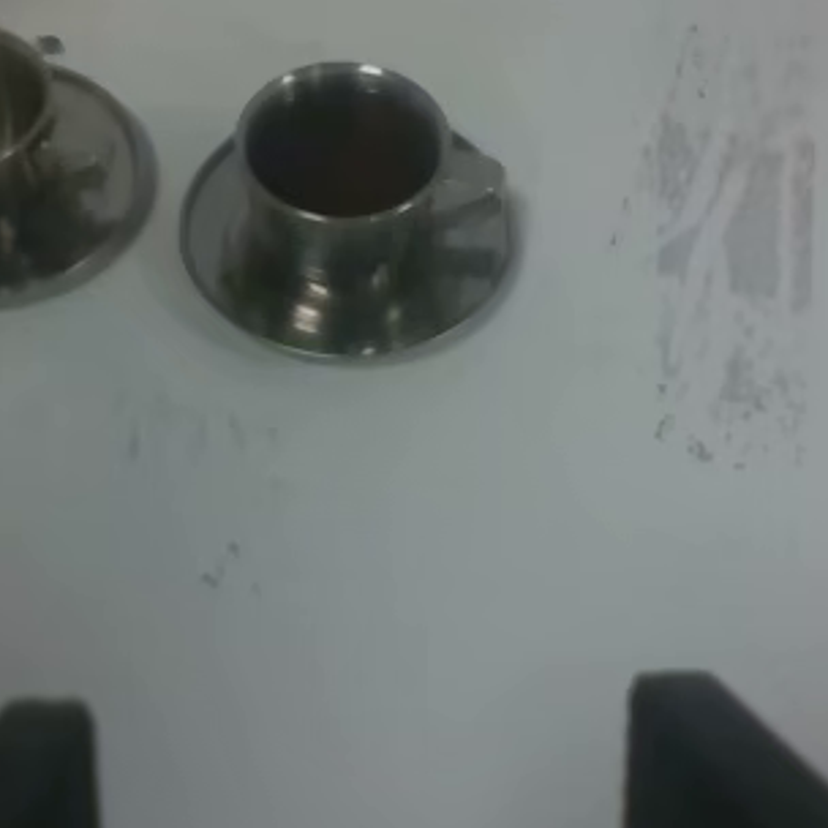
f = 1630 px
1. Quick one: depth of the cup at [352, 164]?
17.7 inches
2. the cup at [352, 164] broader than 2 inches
yes
